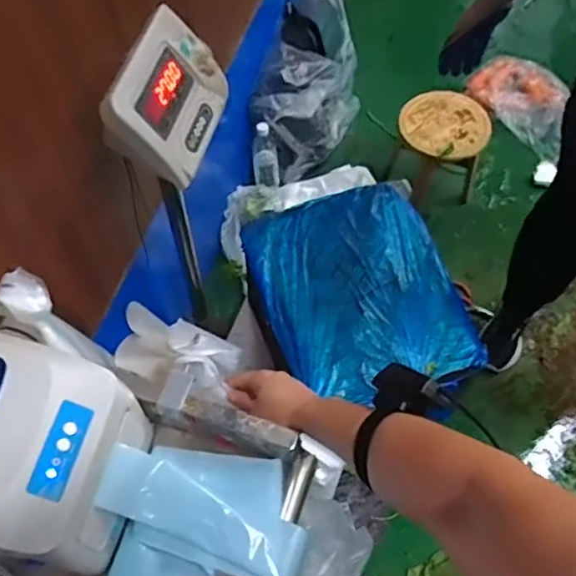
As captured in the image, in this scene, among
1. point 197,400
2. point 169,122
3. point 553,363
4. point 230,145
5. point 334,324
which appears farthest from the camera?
point 230,145

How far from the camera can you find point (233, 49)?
147.4cm

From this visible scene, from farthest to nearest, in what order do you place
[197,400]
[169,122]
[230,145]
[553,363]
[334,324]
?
[230,145] > [553,363] > [334,324] > [169,122] > [197,400]

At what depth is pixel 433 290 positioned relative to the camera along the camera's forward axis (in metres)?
1.124

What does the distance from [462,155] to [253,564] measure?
1310mm

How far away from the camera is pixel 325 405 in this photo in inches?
21.96

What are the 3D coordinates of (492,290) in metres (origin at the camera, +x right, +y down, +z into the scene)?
(0.538, 0.020, 1.598)

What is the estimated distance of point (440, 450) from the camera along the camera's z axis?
408mm

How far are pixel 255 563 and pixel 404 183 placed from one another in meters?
1.376

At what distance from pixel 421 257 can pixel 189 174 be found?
48.2cm

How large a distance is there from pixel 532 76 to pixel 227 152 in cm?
94.7

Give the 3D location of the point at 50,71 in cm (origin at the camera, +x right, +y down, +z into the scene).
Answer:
(-34.2, -30.1, 89.9)

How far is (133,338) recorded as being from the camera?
0.816m

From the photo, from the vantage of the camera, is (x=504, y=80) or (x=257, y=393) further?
(x=504, y=80)

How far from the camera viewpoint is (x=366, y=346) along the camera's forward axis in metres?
1.050

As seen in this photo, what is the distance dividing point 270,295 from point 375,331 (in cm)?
21.2

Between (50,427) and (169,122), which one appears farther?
(169,122)

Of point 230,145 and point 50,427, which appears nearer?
point 50,427

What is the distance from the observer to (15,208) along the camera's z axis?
2.768 ft

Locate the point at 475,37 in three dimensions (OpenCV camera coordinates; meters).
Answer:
(0.321, -0.418, 1.122)

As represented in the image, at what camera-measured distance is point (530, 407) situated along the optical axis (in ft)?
4.634

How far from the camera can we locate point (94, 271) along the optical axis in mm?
1041

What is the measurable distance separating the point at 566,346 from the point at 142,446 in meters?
1.241
